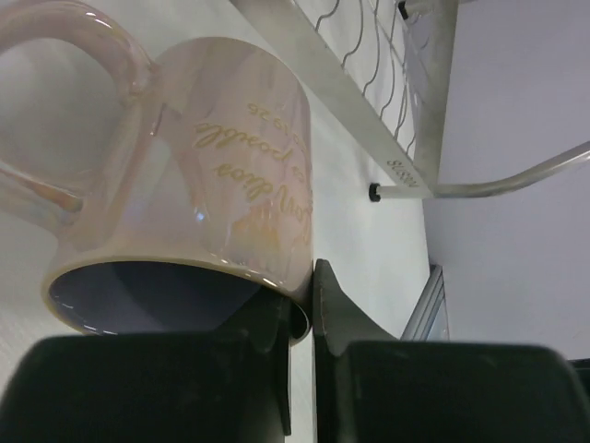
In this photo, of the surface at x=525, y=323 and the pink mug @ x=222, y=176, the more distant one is the surface at x=525, y=323.
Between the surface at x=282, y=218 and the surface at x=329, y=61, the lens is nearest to the surface at x=282, y=218.
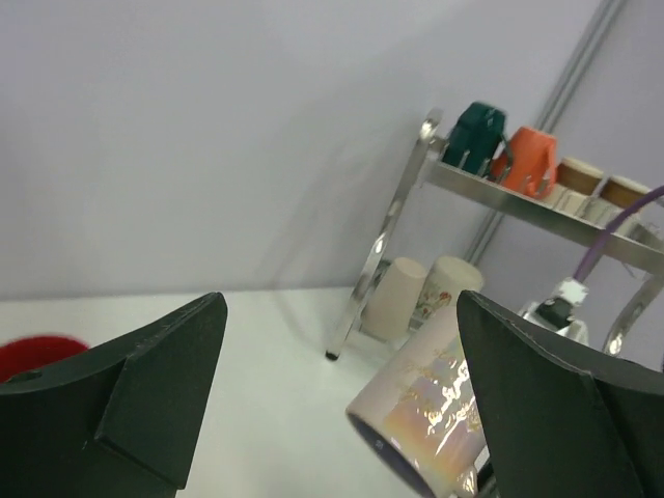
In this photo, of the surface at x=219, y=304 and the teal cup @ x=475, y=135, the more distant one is the teal cup @ x=475, y=135.
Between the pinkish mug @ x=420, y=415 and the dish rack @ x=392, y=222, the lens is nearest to the pinkish mug.
